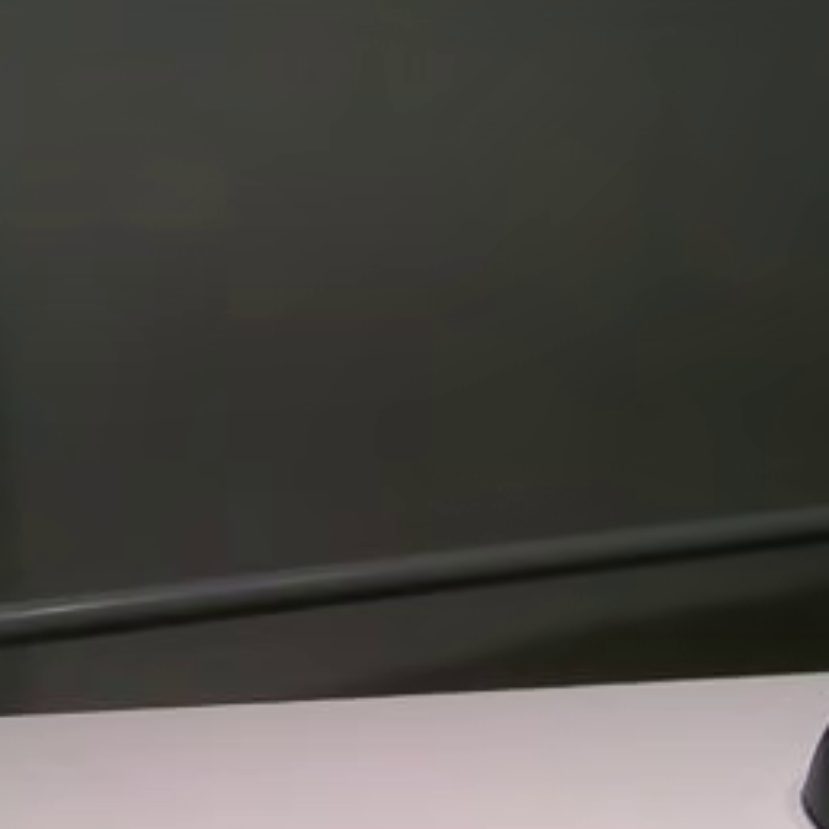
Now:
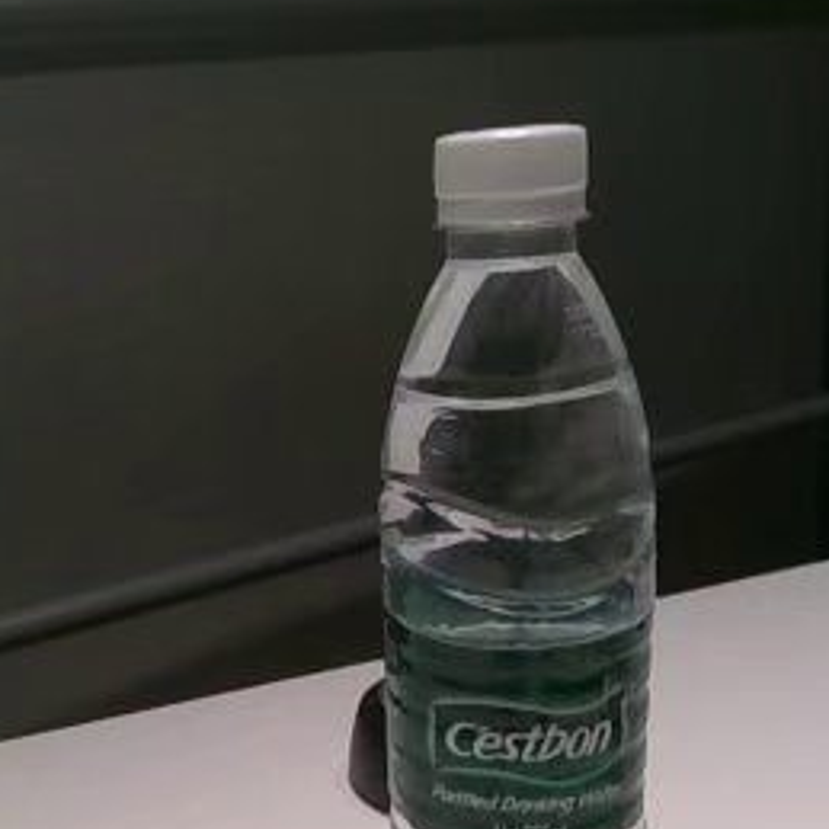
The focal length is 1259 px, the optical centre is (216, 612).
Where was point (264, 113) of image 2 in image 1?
[696, 46]
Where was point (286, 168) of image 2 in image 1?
[711, 111]
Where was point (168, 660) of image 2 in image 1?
[490, 640]
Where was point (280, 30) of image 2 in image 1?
out of view
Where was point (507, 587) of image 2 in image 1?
out of view
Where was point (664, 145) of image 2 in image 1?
out of view
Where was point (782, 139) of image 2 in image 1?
out of view
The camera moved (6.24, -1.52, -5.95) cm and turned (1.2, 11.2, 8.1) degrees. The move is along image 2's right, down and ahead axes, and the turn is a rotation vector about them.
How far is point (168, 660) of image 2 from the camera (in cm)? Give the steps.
Same point in image 1: (490, 640)
Lens distortion: small
With the camera's turn undone = (490, 640) rotated by (-1.2, -11.2, -8.1) degrees = (244, 645)
Parallax in x = 244 - 168 = 76 px
Pixels from centre = 244 - 216 = 28 px
Depth = (focal length · move right - pixels from centre · move ahead) / parallax = (1259 · 6.24 - 28 · (-5.95)) / 76 = (7856.16 - (-166.6)) / 76 = 8022.76 / 76 = 105.6 cm
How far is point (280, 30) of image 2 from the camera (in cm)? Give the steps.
Same point in image 1: out of view, so can't triangulate
Depth ≈ 77.9 cm
